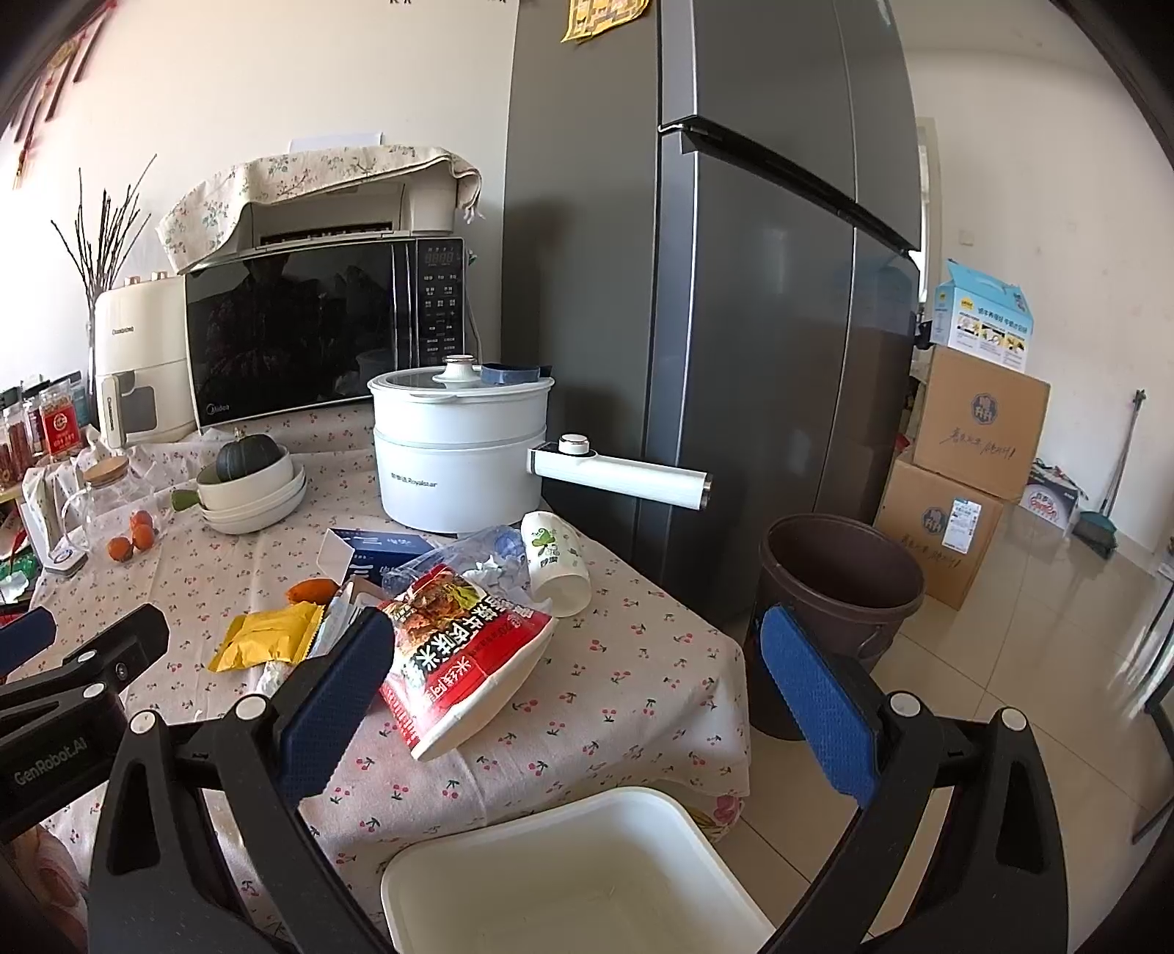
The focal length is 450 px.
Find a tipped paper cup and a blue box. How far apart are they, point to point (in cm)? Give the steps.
Tipped paper cup: pixel (554, 561), depth: about 38.4 cm
Blue box: pixel (380, 547), depth: about 37.6 cm
Difference across the image: about 15.7 cm
Depth difference = 38.4 - 37.6 = 0.8 cm
Straight-line distance = sqrt(difference across the image^2 + depth difference^2) = sqrt(15.7^2 + 0.8^2) = 15.7 cm
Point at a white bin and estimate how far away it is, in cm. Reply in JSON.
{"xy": [573, 872], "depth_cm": 31.5}
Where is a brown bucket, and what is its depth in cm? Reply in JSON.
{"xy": [839, 586], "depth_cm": 63.8}
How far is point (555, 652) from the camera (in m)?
0.355
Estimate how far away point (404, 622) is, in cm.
24.4
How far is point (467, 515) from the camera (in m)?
0.508
